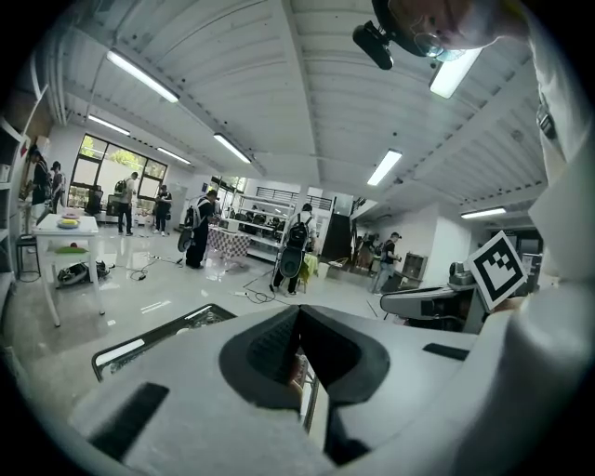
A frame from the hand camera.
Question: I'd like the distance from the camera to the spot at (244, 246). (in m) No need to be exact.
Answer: The camera is 2.99 meters from the spot at (244, 246).

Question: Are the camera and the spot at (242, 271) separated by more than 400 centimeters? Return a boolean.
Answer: false

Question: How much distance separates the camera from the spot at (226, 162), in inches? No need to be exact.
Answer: Close to 161 inches.

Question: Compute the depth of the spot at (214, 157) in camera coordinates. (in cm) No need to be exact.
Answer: It's about 380 centimeters away.

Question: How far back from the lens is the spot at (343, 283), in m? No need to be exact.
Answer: Its depth is about 3.78 meters.

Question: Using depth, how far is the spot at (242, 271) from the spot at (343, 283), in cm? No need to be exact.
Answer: About 272 centimeters, straight-line.

